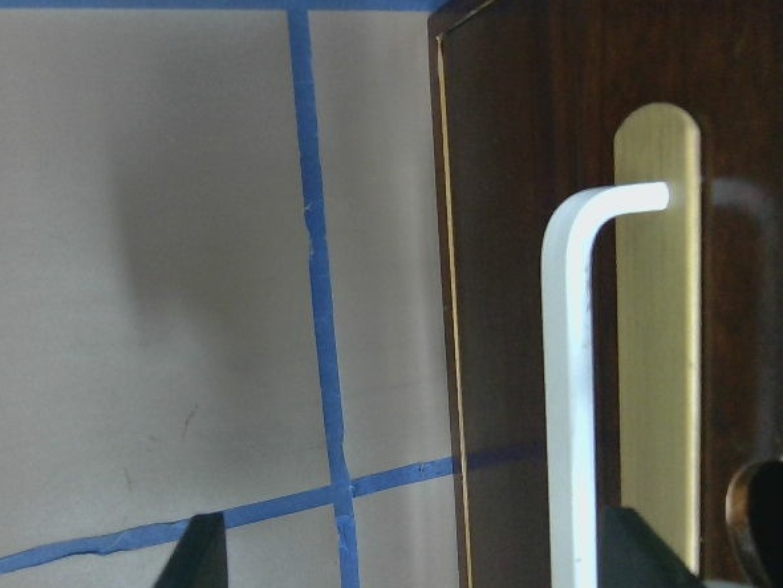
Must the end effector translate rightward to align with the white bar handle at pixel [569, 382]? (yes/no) Yes.
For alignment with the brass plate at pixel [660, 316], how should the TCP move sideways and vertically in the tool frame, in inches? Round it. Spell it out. Three inches right and two inches up.
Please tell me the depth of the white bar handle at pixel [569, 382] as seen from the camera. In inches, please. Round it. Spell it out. Six inches.
